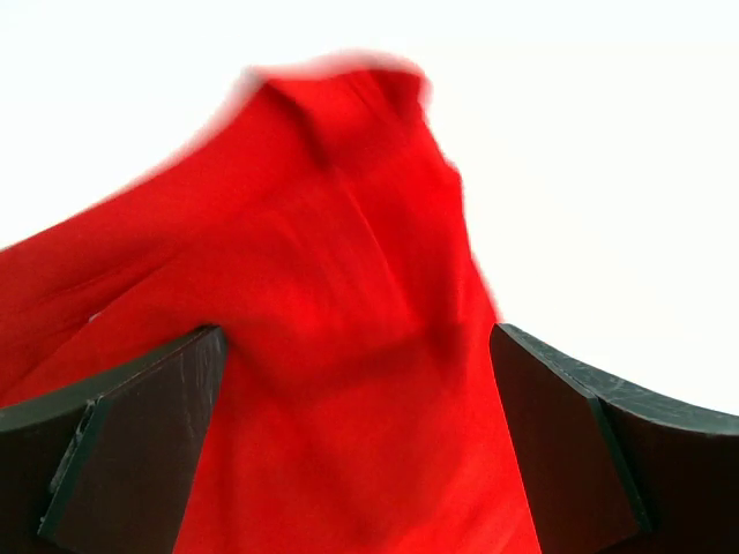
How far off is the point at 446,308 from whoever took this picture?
That's 16.3 cm.
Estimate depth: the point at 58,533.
About 7.3 cm.
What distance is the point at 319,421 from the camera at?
It's about 15.4 cm away.
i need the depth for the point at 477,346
Somewhere near 16.9 cm.
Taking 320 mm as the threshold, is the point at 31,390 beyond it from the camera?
no
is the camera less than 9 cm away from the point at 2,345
no
